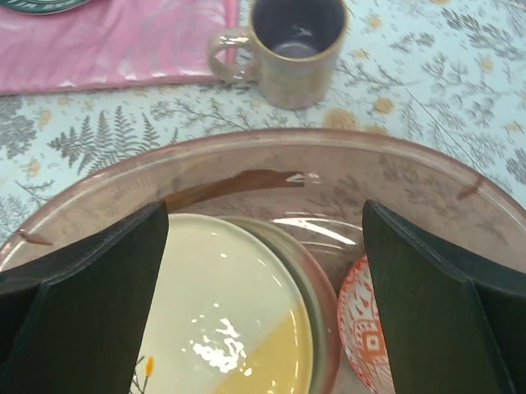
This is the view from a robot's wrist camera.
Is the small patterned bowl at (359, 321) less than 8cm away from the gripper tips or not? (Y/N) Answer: N
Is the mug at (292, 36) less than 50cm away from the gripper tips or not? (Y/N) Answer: Y
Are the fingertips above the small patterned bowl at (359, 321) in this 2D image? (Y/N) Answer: Y
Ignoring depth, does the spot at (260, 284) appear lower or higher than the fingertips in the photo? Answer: lower
